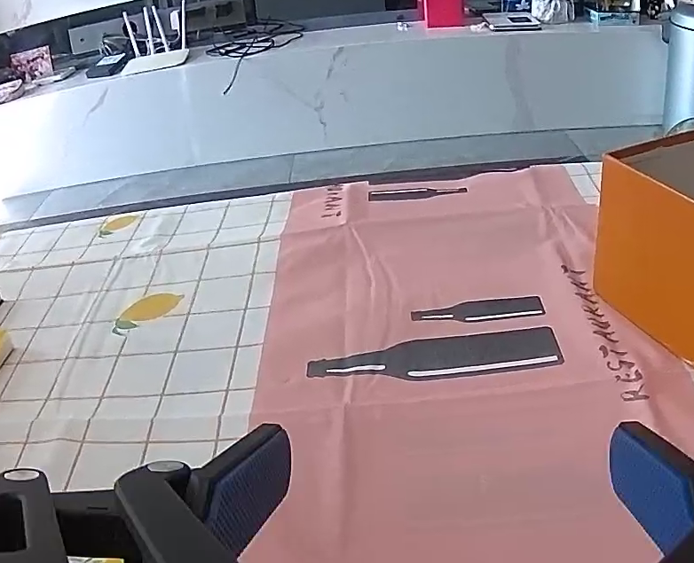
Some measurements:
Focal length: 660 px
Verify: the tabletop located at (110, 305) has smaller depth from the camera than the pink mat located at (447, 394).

No.

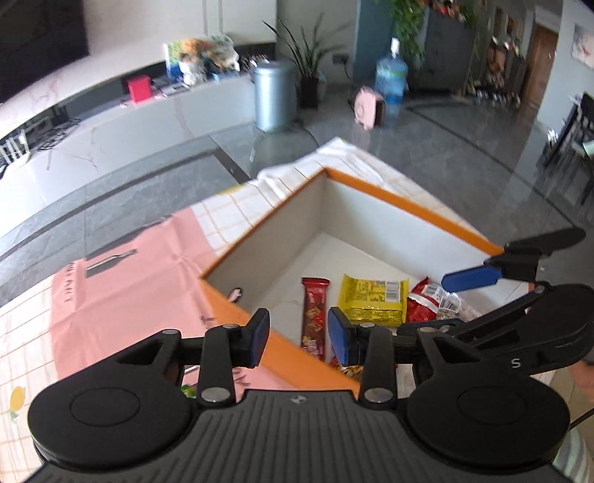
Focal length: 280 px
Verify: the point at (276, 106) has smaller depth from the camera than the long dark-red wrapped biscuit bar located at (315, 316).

No.

